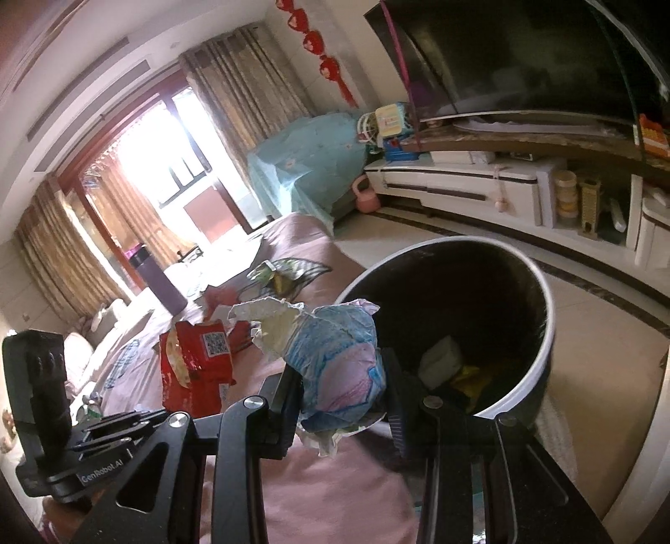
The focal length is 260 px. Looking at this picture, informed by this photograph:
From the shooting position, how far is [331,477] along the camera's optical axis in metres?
0.142

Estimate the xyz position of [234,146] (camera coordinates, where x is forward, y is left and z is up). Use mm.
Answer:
(2004, 986, 1317)

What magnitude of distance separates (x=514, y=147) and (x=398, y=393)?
935 mm

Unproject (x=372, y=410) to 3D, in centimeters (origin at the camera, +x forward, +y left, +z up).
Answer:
(8.4, -1.2, -4.4)

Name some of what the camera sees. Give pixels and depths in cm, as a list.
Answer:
- crumpled paper wad [335, 368]: 8.0 cm
- purple flask [157, 278]: 52.0 cm
- bin [540, 377]: 12.1 cm
- white scrap [440, 360]: 27.0 cm

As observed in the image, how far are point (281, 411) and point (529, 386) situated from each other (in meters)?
0.138

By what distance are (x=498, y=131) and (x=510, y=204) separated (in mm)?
283

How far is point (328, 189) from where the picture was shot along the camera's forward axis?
158.8 centimetres

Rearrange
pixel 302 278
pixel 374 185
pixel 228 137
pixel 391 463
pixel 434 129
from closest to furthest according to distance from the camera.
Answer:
pixel 391 463, pixel 302 278, pixel 434 129, pixel 374 185, pixel 228 137

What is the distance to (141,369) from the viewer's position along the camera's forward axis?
42.3 centimetres

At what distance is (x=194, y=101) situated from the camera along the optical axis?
180.5 centimetres

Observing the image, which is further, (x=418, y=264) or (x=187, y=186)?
(x=187, y=186)

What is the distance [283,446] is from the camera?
64mm

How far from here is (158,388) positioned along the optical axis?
34.1cm

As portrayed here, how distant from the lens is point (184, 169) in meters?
3.056

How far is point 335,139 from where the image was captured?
153.1cm

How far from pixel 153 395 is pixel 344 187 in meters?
1.583

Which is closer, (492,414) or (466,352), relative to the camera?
(492,414)
